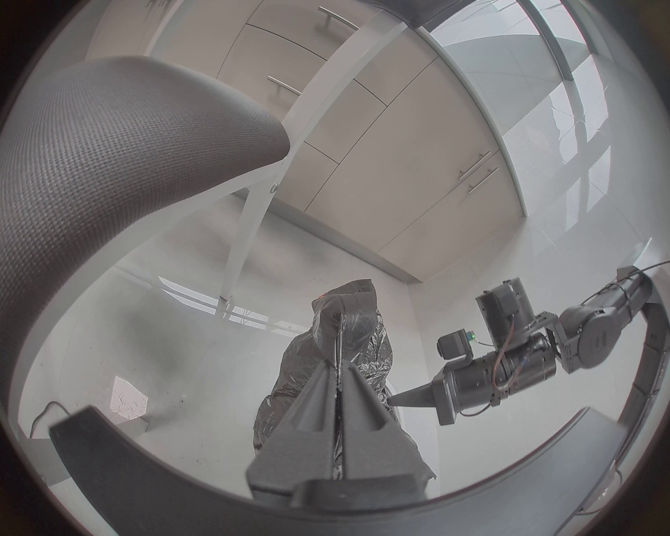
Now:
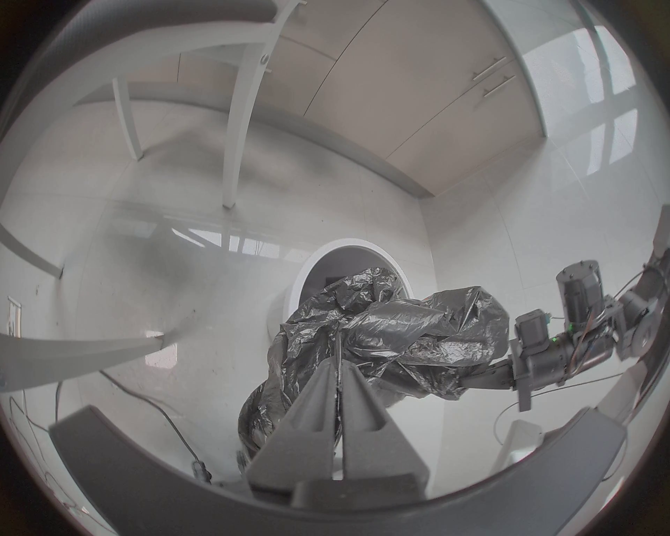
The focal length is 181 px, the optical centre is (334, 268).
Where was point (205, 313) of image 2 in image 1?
[193, 404]
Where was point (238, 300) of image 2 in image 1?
[227, 395]
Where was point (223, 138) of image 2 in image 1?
[228, 222]
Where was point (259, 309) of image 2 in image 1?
[248, 405]
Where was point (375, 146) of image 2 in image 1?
[368, 241]
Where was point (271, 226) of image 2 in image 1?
[265, 321]
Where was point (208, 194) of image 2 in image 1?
[207, 281]
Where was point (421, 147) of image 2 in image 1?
[410, 240]
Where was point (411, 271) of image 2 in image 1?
[401, 360]
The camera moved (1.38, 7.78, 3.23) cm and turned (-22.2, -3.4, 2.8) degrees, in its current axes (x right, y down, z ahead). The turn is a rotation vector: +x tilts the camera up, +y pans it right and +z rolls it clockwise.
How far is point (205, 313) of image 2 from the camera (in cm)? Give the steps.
Match in image 1: (193, 404)
Lens distortion: too large to triangulate
Depth ≈ 32.7 cm
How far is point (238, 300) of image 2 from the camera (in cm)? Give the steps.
Match in image 1: (227, 395)
Lens distortion: too large to triangulate
Depth ≈ 37.4 cm
